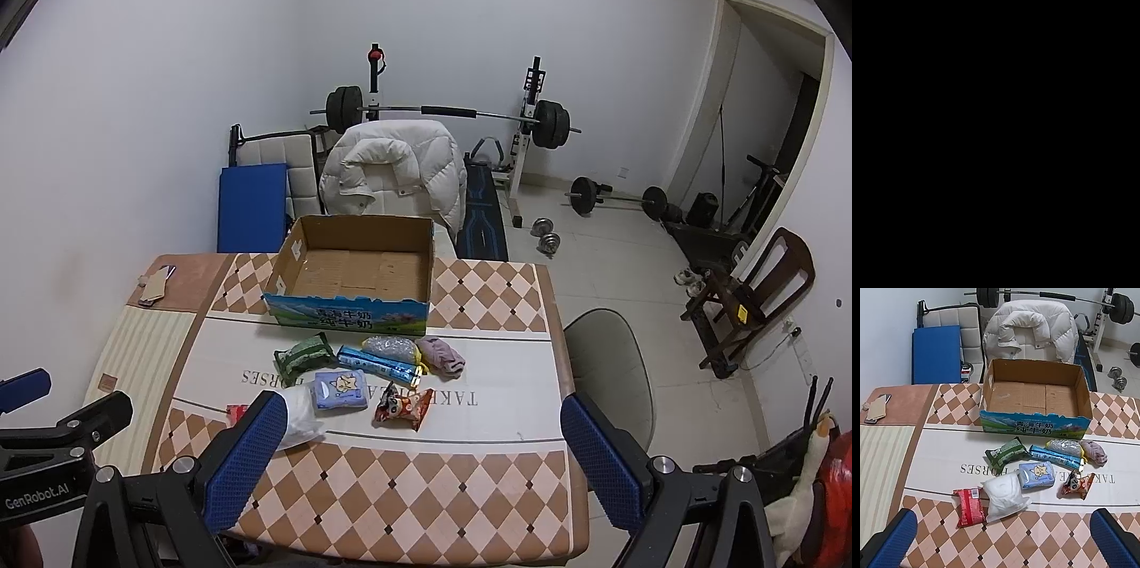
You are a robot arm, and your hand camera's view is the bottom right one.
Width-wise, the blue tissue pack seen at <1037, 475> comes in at 0.10 m.
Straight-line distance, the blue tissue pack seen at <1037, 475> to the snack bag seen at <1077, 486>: 0.11 m.
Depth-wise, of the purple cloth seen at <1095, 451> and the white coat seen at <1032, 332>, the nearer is the purple cloth.
